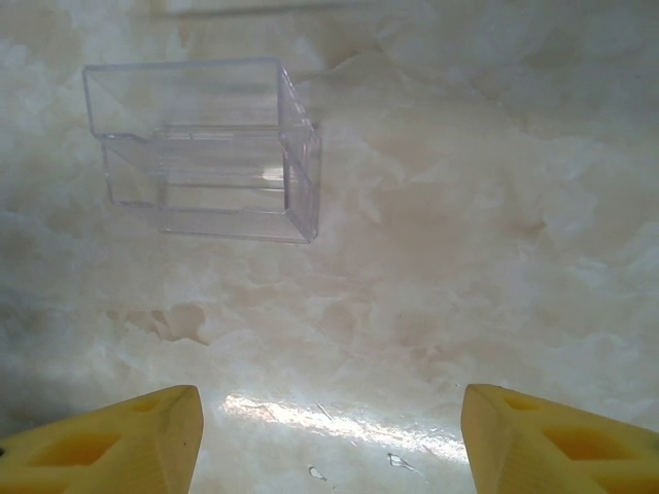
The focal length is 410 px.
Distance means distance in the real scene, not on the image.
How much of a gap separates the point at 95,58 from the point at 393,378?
280mm

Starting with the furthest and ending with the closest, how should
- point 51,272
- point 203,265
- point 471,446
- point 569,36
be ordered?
point 51,272 > point 203,265 > point 569,36 > point 471,446

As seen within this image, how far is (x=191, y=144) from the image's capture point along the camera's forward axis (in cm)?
25.3

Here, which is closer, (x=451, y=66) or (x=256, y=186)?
(x=451, y=66)

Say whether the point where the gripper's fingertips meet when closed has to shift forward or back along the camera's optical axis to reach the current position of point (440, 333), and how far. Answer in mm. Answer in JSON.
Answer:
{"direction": "forward", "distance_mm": 133}

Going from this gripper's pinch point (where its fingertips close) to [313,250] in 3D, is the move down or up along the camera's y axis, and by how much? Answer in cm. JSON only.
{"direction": "up", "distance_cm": 3.6}

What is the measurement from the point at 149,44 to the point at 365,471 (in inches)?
11.71

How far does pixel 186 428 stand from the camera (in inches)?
3.38

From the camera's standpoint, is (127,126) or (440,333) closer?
(440,333)

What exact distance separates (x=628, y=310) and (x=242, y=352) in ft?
0.711

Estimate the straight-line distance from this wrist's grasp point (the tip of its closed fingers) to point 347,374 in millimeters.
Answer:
153

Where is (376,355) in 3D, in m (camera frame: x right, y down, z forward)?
(0.027, 0.061, 0.236)

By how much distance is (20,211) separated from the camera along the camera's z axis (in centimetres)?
28.9

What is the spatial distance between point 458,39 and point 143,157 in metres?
0.202

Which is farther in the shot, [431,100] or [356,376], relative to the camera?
[356,376]

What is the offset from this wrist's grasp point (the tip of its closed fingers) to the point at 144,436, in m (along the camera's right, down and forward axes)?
(-0.032, -0.004, -0.025)

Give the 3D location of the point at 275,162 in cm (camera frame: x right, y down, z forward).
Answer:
(-3.2, -5.3, 24.1)

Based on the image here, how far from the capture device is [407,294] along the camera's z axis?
0.752ft

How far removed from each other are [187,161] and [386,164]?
125mm

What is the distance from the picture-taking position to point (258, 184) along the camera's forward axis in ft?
0.802

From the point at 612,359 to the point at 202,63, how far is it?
0.285 m

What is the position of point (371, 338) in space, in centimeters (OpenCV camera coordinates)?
(2.4, 5.1, 23.6)

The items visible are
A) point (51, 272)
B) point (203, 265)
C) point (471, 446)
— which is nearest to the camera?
point (471, 446)

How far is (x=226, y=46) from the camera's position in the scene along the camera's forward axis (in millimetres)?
242

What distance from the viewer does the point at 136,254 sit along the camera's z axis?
269 millimetres

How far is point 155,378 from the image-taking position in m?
0.274

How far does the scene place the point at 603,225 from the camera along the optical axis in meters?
0.203
